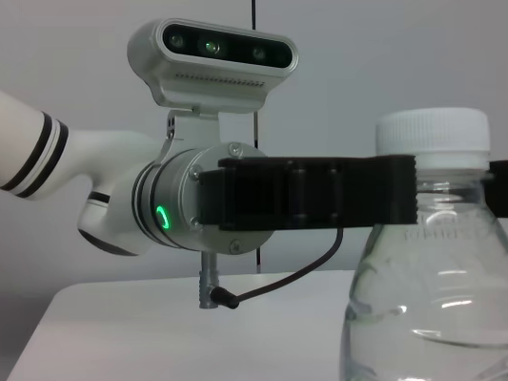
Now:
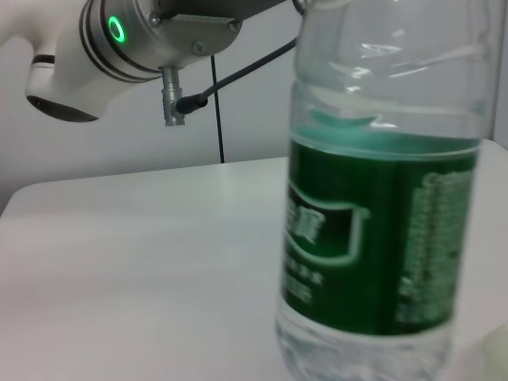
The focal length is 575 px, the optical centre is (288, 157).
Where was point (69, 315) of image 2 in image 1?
out of view
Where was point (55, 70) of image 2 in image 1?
[110, 209]
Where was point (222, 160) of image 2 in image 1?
[259, 268]
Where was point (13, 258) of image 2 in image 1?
[47, 367]
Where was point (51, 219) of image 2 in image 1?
[87, 326]
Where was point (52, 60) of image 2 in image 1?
[107, 200]
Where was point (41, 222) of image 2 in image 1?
[77, 330]
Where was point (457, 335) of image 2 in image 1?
out of view
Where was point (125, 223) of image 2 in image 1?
[157, 337]
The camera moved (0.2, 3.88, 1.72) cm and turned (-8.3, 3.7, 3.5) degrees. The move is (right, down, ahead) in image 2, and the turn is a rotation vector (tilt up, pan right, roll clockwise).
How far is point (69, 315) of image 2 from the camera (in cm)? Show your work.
Same point in image 1: out of view, so can't triangulate
Depth ≈ 45.6 cm
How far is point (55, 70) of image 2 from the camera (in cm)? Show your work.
Same point in image 1: (110, 209)
Lens distortion: small
Without the rotation = (110, 209) rotated by (8.3, -3.7, -3.5) degrees = (70, 138)
Parallax in y = 138 - 70 = 68 px
Pixels from centre = 138 - 157 = -19 px
Depth = (focal length × move down - pixels from centre × move ahead) / parallax = (575 × 3.88 - (-19) × 1.72) / 68 = (2231 - (-32.68)) / 68 = 2263.68 / 68 = 33.3 cm
